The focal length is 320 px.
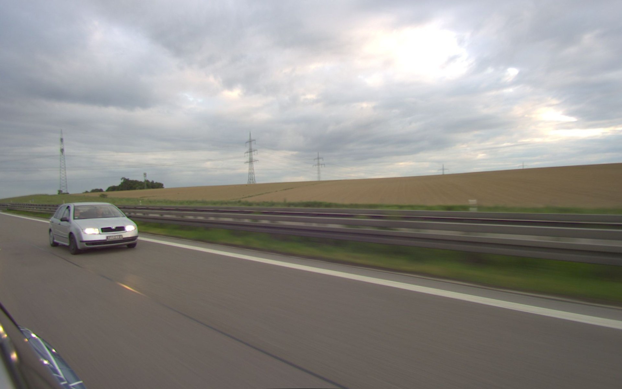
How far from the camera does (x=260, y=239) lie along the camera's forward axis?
10.6 meters

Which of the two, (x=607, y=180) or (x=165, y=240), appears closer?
(x=165, y=240)

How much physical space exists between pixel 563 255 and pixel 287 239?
6758 millimetres

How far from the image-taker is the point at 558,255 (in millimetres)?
5380

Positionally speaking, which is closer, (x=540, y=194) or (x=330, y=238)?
(x=330, y=238)

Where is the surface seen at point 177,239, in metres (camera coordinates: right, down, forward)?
(-4.89, 1.69, 12.27)

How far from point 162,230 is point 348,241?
30.9ft

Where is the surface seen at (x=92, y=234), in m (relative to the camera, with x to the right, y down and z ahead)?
(-7.73, 1.44, 11.71)

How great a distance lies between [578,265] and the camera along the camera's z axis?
578 centimetres

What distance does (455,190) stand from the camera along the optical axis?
59499 millimetres

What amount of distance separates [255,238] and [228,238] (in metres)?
1.02

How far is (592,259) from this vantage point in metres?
5.17

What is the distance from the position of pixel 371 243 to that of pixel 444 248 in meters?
2.05

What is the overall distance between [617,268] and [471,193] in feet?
174

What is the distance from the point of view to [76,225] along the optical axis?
37.2 feet

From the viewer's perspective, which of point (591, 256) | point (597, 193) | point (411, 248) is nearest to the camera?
point (591, 256)

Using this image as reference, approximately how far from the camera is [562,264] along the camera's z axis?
5.71 metres

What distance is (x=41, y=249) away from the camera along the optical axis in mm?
10196

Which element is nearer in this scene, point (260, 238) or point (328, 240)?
point (328, 240)

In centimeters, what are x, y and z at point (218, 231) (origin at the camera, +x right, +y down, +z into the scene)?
(-342, 145, 1258)

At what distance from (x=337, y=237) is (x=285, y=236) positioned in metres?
2.43

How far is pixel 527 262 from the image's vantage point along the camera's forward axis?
612 cm

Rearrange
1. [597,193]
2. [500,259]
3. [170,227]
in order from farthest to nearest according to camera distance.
1. [597,193]
2. [170,227]
3. [500,259]
